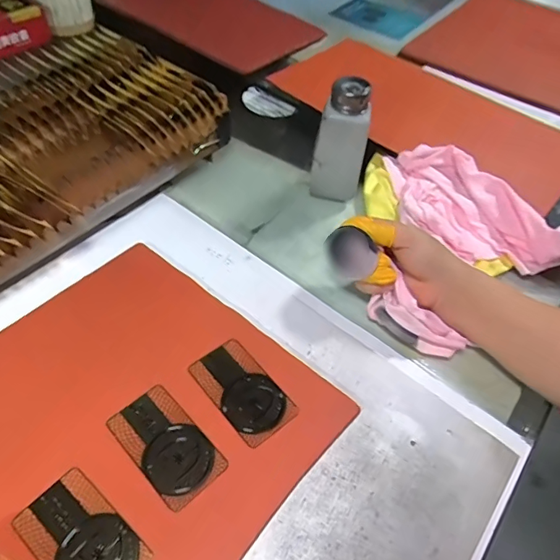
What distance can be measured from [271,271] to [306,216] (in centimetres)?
10.1

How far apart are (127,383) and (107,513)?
9.4 cm

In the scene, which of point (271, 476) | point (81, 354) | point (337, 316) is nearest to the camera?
point (271, 476)

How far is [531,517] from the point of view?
1.118 metres

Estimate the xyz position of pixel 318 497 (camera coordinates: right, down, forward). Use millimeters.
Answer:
(27, 155, 338)

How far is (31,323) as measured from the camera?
40.2 centimetres

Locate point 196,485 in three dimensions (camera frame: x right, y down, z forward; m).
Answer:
(-0.058, 0.142, 0.327)

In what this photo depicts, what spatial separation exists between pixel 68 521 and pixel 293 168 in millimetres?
446

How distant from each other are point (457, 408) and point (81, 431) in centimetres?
29.5

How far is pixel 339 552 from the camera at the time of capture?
316 millimetres

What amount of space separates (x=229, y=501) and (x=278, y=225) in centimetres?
28.8

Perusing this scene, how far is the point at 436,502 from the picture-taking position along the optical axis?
1.118 ft

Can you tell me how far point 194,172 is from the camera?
1.881 feet

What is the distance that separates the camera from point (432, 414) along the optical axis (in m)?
0.386

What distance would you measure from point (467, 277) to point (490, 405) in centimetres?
11.1

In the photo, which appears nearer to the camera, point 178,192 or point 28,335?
point 28,335

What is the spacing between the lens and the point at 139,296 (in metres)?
0.425

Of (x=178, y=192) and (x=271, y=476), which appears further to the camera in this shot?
(x=178, y=192)

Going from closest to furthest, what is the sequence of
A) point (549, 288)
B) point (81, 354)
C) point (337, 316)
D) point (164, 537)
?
point (164, 537) → point (81, 354) → point (337, 316) → point (549, 288)

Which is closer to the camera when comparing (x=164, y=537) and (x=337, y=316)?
(x=164, y=537)

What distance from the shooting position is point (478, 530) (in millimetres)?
331

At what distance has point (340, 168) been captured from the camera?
0.523 m

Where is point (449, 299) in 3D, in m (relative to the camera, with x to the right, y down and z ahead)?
(0.149, 0.017, 0.417)
